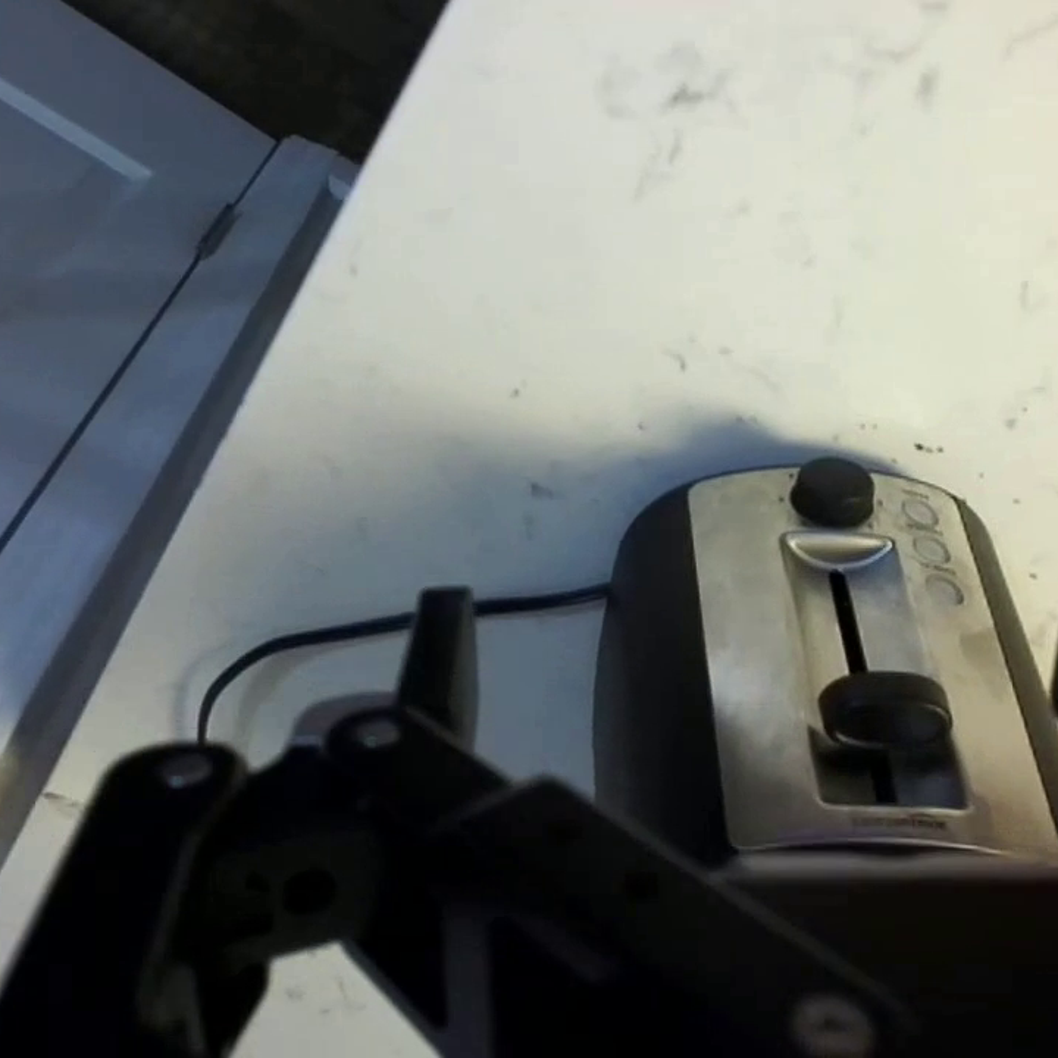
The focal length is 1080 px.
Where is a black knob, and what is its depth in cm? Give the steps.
Position in the image: (830, 494)
Endpoints: (793, 484), (874, 500)
Size in the image = √((874 − 793)² + (500 − 484)²) = 83 px
True size ≈ 2.8 cm
Depth = focal length × true size / size in the image = 1080 × 2.8 / 83 = 36.4 cm
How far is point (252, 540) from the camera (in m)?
0.465
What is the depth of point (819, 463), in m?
0.387
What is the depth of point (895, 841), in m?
0.284
